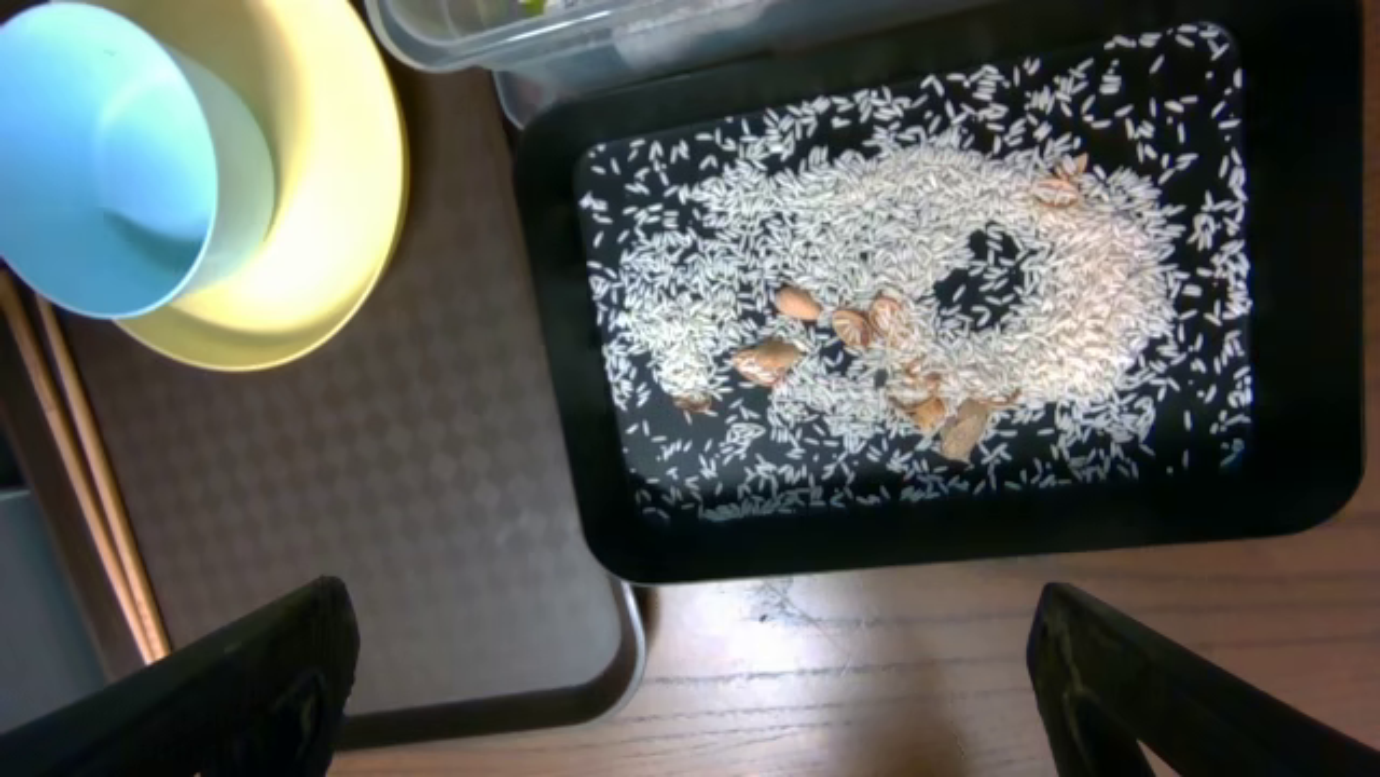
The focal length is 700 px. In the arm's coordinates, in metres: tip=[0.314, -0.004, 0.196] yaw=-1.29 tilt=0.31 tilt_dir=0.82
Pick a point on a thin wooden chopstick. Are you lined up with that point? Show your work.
Thin wooden chopstick: at (89, 434)
Spot straight below the gripper: (764, 391)
Error right in the picture ~ -0.344 m
Error up in the picture ~ -0.034 m
Picture right, in the arm's axes = (cos(yaw), sin(yaw)) = (cos(-1.29), sin(-1.29)) = (0.277, -0.961)
Picture up, in the arm's axes = (-sin(yaw), cos(yaw)) = (0.961, 0.277)
Move = error right * picture right + error up * picture up = -0.344 * (0.277, -0.961) + (-0.034) * (0.961, 0.277) = (-0.128, 0.321) m
Goal = tip + move = (0.314, -0.004) + (-0.128, 0.321) = (0.186, 0.317) m
Distance to move = sqrt((-0.128)**2 + 0.321**2) = 0.346 m
Lined up (within 0.02 m)? 0.346 >= 0.02, so no
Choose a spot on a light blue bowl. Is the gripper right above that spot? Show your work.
Light blue bowl: at (121, 236)
Spot straight below the gripper: (764, 391)
Error right in the picture ~ -0.298 m
Error up in the picture ~ 0.065 m
Picture right, in the arm's axes = (cos(yaw), sin(yaw)) = (cos(-1.29), sin(-1.29)) = (0.277, -0.961)
Picture up, in the arm's axes = (-sin(yaw), cos(yaw)) = (0.961, 0.277)
Move = error right * picture right + error up * picture up = -0.298 * (0.277, -0.961) + 0.065 * (0.961, 0.277) = (-0.020, 0.304) m
Goal = tip + move = (0.314, -0.004) + (-0.020, 0.304) = (0.294, 0.300) m
Distance to move = sqrt((-0.020)**2 + 0.304**2) = 0.305 m
Lined up (within 0.02 m)? 0.305 >= 0.02, so no
